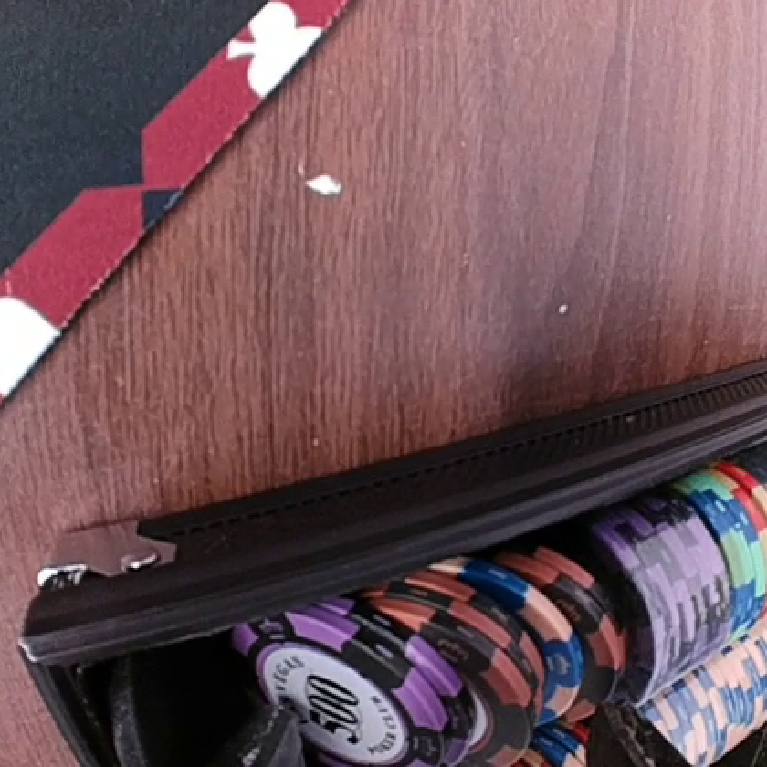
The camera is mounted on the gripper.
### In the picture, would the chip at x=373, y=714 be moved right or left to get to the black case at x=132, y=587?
left

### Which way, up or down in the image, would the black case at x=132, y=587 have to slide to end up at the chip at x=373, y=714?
down

